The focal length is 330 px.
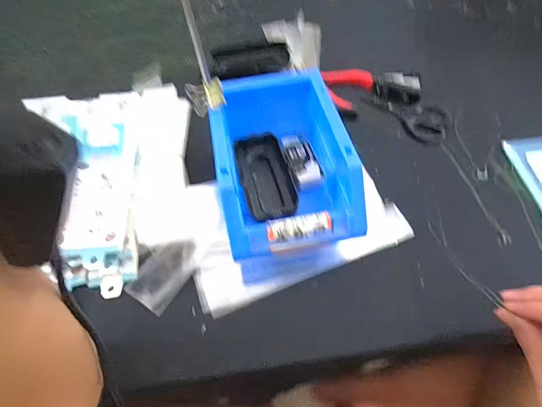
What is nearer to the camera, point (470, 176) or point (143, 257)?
point (143, 257)

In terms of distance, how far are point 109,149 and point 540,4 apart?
689mm

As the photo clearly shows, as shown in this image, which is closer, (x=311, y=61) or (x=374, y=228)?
(x=374, y=228)

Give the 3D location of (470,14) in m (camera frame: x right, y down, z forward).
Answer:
(0.337, -0.319, 0.561)

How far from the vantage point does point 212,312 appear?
0.312 metres

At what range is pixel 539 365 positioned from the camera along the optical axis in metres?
0.237

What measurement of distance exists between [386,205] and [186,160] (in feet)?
0.792

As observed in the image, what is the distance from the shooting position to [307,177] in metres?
0.359

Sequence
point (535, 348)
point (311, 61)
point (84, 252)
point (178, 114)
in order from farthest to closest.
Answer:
point (311, 61), point (178, 114), point (84, 252), point (535, 348)

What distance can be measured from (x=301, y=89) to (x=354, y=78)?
112mm

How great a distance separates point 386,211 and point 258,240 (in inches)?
6.11

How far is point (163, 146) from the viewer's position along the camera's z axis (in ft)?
1.308

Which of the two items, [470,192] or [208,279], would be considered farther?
[470,192]

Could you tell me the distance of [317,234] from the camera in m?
0.298

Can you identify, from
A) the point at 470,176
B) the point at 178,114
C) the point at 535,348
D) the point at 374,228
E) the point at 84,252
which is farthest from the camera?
the point at 178,114

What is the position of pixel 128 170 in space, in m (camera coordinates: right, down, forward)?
(-0.156, -0.036, 0.364)

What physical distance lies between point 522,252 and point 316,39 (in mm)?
405

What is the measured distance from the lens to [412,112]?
0.430 m

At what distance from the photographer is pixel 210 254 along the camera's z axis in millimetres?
339

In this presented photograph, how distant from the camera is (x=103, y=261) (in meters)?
0.318

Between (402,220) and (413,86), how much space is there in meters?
0.199

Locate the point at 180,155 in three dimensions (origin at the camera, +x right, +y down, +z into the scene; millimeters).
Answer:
(-110, -58, 400)

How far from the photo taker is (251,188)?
1.184ft
